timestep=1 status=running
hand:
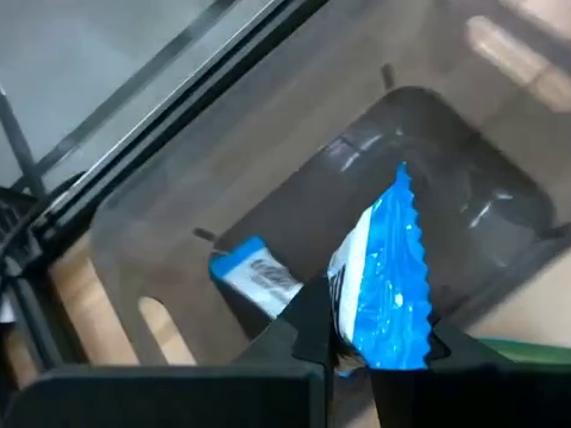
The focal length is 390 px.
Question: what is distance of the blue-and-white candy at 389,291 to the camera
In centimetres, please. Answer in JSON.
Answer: {"estimate_cm": 5.9}

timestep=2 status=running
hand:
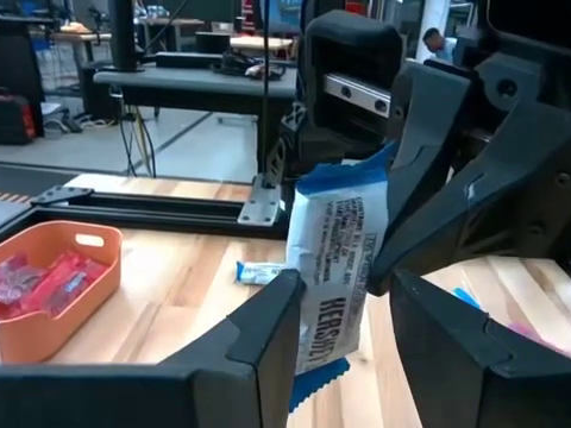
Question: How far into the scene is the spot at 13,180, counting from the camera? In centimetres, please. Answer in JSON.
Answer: {"estimate_cm": 290.2}

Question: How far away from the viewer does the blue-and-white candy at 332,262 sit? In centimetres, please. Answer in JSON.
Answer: {"estimate_cm": 10.4}

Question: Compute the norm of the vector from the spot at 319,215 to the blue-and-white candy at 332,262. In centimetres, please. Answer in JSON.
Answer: {"estimate_cm": 1.5}

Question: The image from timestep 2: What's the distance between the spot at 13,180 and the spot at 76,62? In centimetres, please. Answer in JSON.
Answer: {"estimate_cm": 206.7}

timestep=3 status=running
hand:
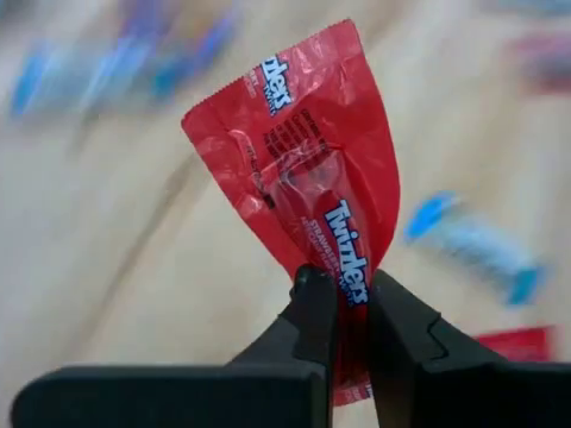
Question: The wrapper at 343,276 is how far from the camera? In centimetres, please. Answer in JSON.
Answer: {"estimate_cm": 9.2}

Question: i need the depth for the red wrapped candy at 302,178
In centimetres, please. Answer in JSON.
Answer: {"estimate_cm": 9.2}

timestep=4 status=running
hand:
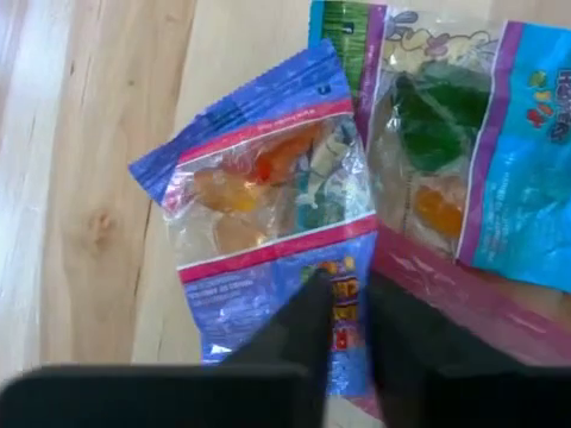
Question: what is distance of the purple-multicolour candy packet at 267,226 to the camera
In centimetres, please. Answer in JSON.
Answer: {"estimate_cm": 11.5}

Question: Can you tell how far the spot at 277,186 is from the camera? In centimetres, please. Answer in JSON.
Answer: {"estimate_cm": 11.4}

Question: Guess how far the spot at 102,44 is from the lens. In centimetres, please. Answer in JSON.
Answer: {"estimate_cm": 13.4}

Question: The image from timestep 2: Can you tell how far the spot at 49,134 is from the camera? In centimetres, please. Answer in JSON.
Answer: {"estimate_cm": 385.8}

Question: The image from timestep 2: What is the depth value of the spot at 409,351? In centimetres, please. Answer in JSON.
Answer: {"estimate_cm": 8.7}

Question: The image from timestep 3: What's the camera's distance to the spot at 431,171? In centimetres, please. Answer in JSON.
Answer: {"estimate_cm": 27.4}

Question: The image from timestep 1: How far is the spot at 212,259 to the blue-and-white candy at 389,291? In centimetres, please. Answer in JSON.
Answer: {"estimate_cm": 19.6}

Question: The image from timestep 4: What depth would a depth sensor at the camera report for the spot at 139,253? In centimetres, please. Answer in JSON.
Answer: {"estimate_cm": 14.0}

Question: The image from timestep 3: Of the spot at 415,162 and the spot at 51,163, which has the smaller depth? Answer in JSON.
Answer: {"estimate": "spot at 51,163"}

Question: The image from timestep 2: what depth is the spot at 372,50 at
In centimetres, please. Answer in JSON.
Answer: {"estimate_cm": 16.9}

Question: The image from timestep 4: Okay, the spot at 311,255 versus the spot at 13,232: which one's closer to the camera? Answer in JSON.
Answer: {"estimate": "spot at 311,255"}

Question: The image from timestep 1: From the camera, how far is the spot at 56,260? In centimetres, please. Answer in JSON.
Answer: {"estimate_cm": 28.8}

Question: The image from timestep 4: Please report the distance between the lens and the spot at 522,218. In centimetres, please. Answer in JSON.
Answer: {"estimate_cm": 10.3}

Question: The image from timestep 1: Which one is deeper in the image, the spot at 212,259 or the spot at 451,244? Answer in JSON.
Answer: {"estimate": "spot at 212,259"}

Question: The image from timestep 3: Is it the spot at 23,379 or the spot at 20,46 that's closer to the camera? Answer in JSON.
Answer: {"estimate": "spot at 23,379"}

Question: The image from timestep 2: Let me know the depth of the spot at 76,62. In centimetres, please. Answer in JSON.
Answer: {"estimate_cm": 437.0}

